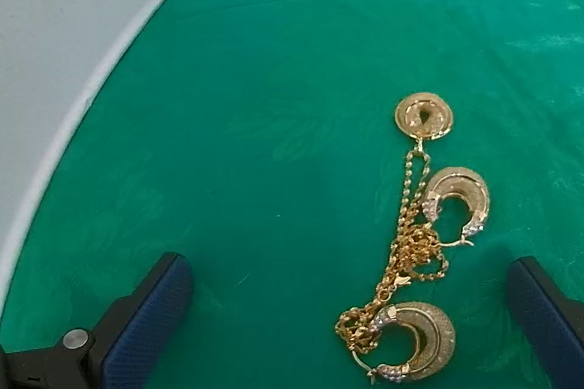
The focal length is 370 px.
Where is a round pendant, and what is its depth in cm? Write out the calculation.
Pixel: (423, 115)
Edge pixels: (394, 116), (452, 116)
Span in the image = 452 - 394 = 58 px
Physical span ≈ 2.3 cm
Depth = focal length * physical span / span in the image = 370 * 2.3 / 58 = 14.7 cm
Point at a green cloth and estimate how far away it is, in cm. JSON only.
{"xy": [241, 142], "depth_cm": 14.1}
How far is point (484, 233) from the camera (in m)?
0.11
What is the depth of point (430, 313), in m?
0.09
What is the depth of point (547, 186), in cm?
12.5
